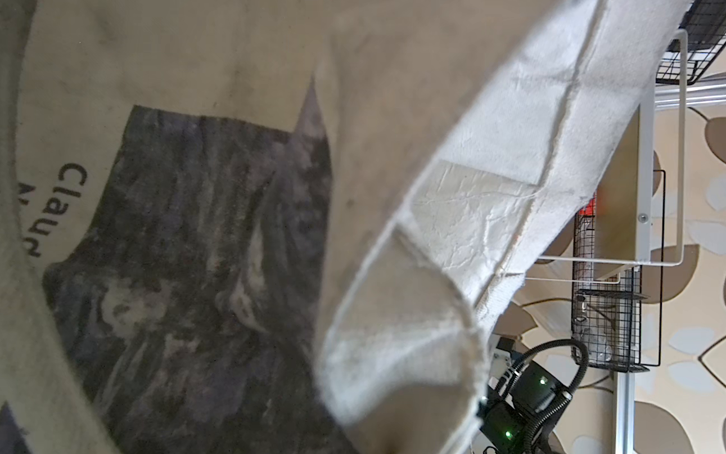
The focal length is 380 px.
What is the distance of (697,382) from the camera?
63.2 cm

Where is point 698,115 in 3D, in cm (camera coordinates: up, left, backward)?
(20.5, -66.9, -71.9)

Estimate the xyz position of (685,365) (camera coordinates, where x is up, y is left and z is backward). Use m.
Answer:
(-0.245, -0.614, -0.645)

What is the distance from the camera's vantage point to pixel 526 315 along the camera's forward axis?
78.8 cm

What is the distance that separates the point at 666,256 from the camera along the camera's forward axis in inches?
27.29

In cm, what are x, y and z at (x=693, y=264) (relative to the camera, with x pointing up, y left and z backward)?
(-6.8, -63.9, -67.3)

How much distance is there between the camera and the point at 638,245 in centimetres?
32.3

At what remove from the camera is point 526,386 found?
515 millimetres

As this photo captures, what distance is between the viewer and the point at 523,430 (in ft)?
1.613

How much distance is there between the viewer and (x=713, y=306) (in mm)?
646

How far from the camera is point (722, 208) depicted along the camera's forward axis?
672mm

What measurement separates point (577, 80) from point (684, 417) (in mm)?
834

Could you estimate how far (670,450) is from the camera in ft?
2.061
